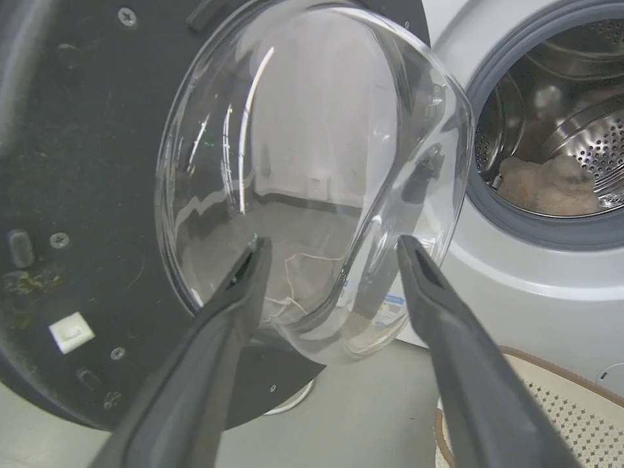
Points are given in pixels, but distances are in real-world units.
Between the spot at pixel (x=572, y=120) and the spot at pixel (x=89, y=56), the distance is 87.6 centimetres.
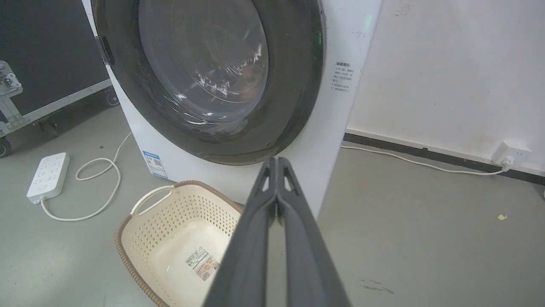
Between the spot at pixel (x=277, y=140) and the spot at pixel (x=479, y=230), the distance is 77.4 centimetres.
